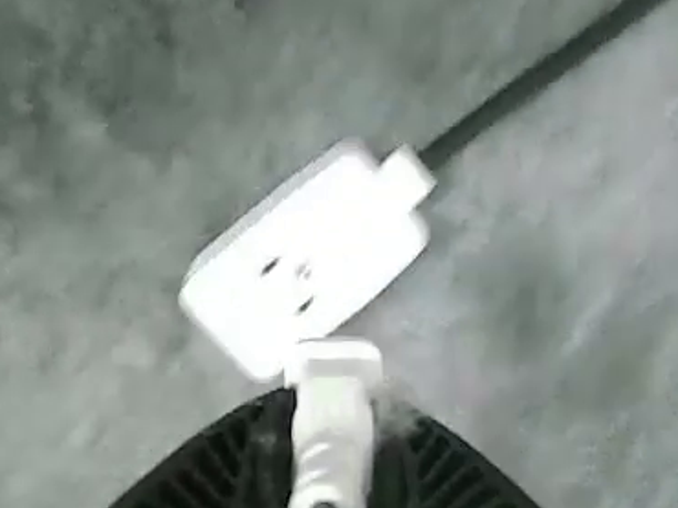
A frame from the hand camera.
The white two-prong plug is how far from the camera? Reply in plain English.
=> Its depth is about 0.131 m.
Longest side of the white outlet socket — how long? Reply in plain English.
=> Estimated 0.067 m.
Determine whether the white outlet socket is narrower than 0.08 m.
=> Yes
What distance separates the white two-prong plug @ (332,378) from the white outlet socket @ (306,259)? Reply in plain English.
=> About 0.066 m apart.
